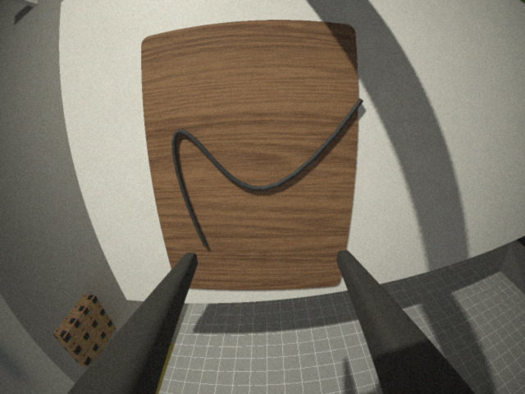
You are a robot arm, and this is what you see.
> Is the gripper pointing at the spot at pixel <209, 127> tightly enough, meaning within 4 cm? Yes or no?
No.
> Find the gripper-frame vertical offset from the pointing axis to the spot at pixel <179, 20>.
19.1 cm up.
> What vertical jog, in the tool frame, puts the fingertips in line with the spot at pixel <278, 75>?
10.7 cm up.
> I need to line up with the spot at pixel <179, 20>. How far sideways?
11.0 cm to the left.
> Quick check: fingertips to the spot at pixel <179, 20>, along the approach axis, how far?
21.0 cm.
> how far in front of the tool tip is the spot at pixel <278, 75>, along the approach
20.5 cm.
> Estimate how far the spot at pixel <278, 75> sits to the left or right of the gripper tips.
1.5 cm to the right.
